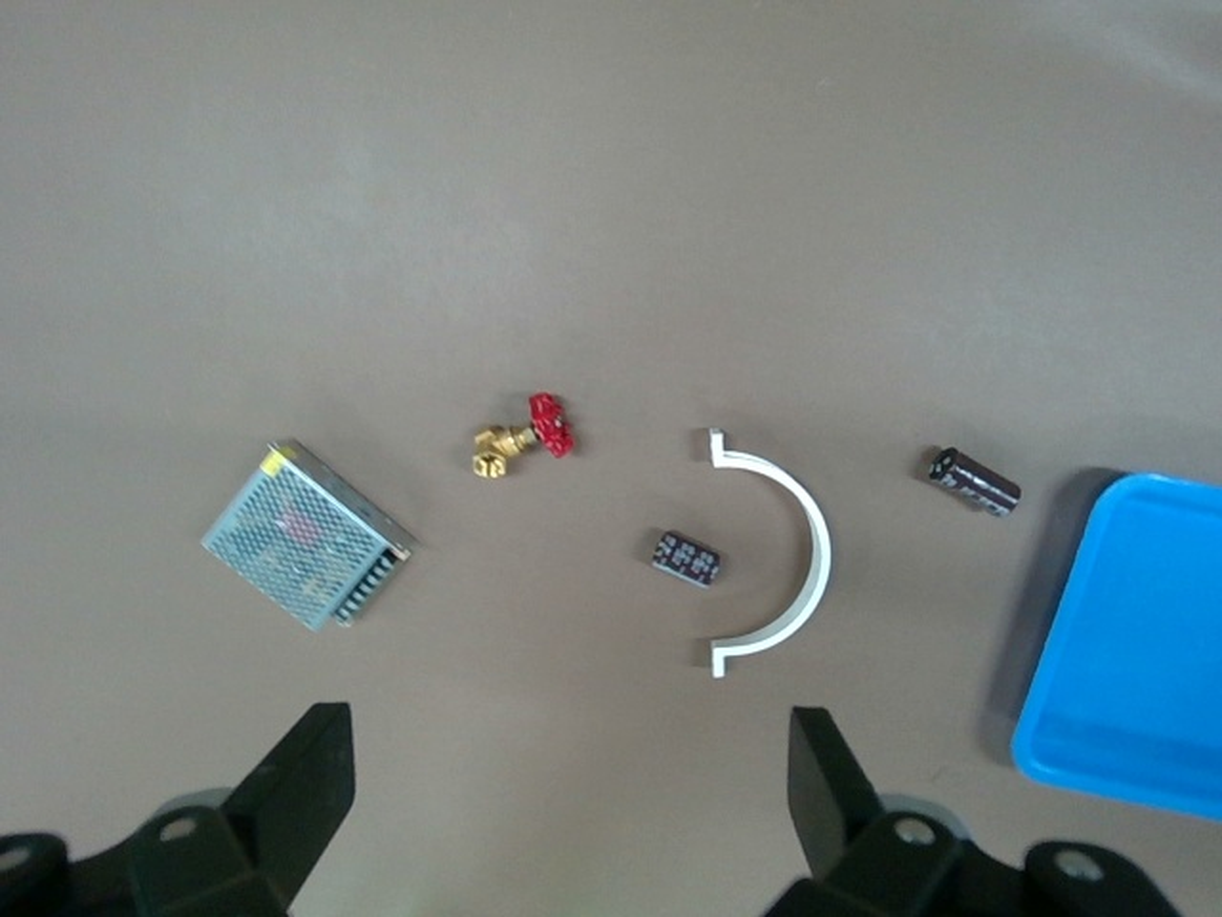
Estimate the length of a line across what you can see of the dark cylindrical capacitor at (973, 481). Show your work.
Actual size ≈ 6.9 cm
Opposite edges: (934, 459), (1015, 506)
Apparent size = √((1015 − 934)² + (506 − 459)²) = 94 px
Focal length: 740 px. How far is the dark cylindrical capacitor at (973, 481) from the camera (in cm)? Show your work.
Distance from the camera = focal length × actual size ÷ apparent size = 740 × 6.9 ÷ 94 = 54.3 cm
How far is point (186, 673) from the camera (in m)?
0.626
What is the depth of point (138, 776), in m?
0.644
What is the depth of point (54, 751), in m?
0.641
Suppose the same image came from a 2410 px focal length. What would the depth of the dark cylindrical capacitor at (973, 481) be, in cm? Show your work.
Distance from the camera = focal length × actual size ÷ apparent size = 2410 × 6.9 ÷ 94 = 176.9 cm
